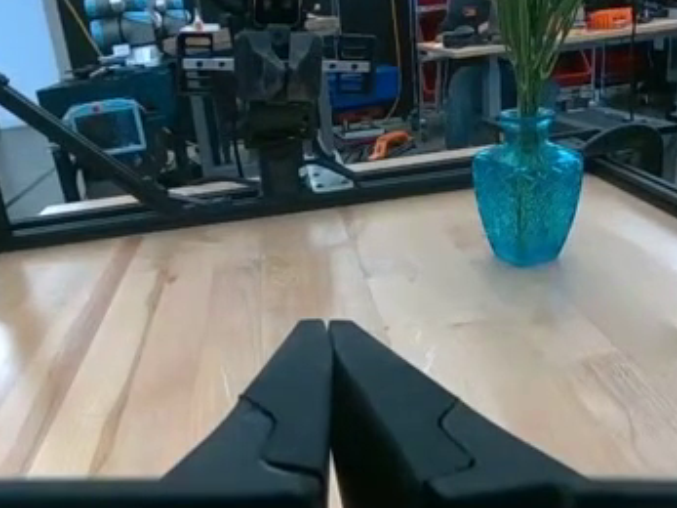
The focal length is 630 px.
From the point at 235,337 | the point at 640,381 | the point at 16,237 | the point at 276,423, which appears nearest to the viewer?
the point at 276,423

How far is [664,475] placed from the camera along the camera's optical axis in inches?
12.91

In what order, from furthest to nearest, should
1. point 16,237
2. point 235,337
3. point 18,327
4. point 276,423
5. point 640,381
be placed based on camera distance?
point 16,237 → point 18,327 → point 235,337 → point 640,381 → point 276,423

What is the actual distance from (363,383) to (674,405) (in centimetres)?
35.3

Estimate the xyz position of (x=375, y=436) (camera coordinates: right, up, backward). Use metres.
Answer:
(0.004, -0.021, -0.075)

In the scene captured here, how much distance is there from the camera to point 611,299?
1.625ft

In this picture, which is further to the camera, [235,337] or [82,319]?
[82,319]

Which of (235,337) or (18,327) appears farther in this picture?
(18,327)

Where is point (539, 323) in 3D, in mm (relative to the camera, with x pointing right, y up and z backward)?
(141, -49, -471)

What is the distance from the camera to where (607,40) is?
9.932 ft

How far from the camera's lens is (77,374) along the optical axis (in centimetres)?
45.4

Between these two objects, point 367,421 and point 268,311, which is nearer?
point 367,421

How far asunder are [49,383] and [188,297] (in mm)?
152

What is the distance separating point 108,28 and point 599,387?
110.27 inches

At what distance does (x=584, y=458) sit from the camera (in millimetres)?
343

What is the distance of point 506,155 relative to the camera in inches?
21.79

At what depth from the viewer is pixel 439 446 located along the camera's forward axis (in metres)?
0.066

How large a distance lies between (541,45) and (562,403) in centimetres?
26.7

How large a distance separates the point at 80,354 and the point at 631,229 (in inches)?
19.66

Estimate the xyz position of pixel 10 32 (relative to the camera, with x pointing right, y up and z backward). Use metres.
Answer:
(-2.545, 1.718, -4.580)

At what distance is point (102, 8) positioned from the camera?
2.644m

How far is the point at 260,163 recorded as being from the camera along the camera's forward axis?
2.418 feet

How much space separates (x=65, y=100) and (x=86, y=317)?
7.958ft
